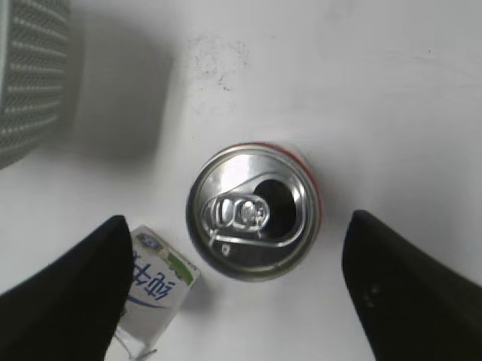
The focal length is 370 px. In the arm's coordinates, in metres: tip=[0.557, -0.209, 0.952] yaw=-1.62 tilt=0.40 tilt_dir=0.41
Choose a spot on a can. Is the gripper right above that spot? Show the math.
Can: pixel (253, 210)
Spot straight below the gripper: (248, 229)
Error right in the image ≈ 0.002 m
Error up in the image ≈ 0.007 m
Image right, in the arm's axes = (cos(yaw), sin(yaw)) = (cos(-1.62), sin(-1.62)) = (-0.049, -0.999)
Image up, in the arm's axes = (-sin(yaw), cos(yaw)) = (0.999, -0.049)
Move = error right × image right + error up × image up = 0.002 × (-0.049, -0.999) + 0.007 × (0.999, -0.049) = (0.007, -0.002) m
Goal = tip + move = (0.557, -0.209) + (0.007, -0.002) = (0.564, -0.211) m
Distance to move = √(0.007² + (-0.002)²) = 0.007 m
Lined up (within 0.02 m)? 0.007 < 0.02, so yes
